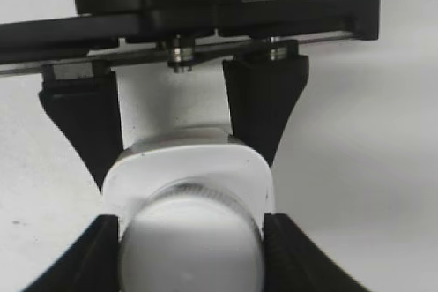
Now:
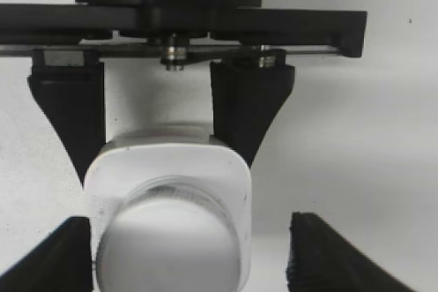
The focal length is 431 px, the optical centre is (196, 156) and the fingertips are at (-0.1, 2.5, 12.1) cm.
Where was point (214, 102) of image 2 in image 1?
[230, 101]
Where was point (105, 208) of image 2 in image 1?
[125, 215]
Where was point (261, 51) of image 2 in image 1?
[271, 43]
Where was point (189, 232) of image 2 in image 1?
[210, 232]
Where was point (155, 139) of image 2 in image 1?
[170, 143]
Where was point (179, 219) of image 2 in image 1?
[200, 218]
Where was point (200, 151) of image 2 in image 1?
[216, 151]
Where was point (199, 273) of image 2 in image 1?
[224, 273]
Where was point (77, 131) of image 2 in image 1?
[93, 141]
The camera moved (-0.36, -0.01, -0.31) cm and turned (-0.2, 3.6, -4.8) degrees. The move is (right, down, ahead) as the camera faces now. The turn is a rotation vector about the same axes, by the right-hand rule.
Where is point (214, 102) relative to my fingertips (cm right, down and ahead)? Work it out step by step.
In image 1: (230, 101)
Lens distortion: small
Without the rotation = (230, 101) rotated by (0.2, -3.6, 4.8) degrees = (207, 102)
Disparity in x = 207 - 214 = -7 px, too small to triangulate
Depth ≈ 18.0 cm
Right of the camera = (x - centre x) × depth / focal length = (214 - 196) × 18.0 / 431 = 0.8 cm
Down from the camera = (y - centre y) × depth / focal length = (102 - 156) × 18.0 / 431 = -2.3 cm
Offset = (right, down, depth) - fingertips = (0.8, -2.3, 18.0) - (-0.1, 2.5, 12.1) = (0.9, -4.8, 5.9) cm
Between the fingers? no
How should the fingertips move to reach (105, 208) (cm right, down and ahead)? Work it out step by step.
In image 1: (125, 215)
Lens distortion: small
Without the rotation = (125, 215) rotated by (0.2, -3.6, 4.8) degrees = (92, 207)
Disparity in x = 92 - 105 = -13 px
Pixels from centre = 92 - 196 = -104 px
Depth = (focal length × move right - pixels from centre × move ahead) / disparity = (431 × (-0.36) - (-104) × (-0.31)) / (-13) = (-155.16 - 32.24) / (-13) = -187.4 / (-13) = 14.4 cm
Right of the camera = (x - centre x) × depth / focal length = (105 - 196) × 14.4 / 431 = -3.0 cm
Down from the camera = (y - centre y) × depth / focal length = (208 - 156) × 14.4 / 431 = 1.7 cm
Offset = (right, down, depth) - fingertips = (-3.0, 1.7, 14.4) - (-0.1, 2.5, 12.1) = (-2.9, -0.8, 2.3) cm
Between the fingers? no
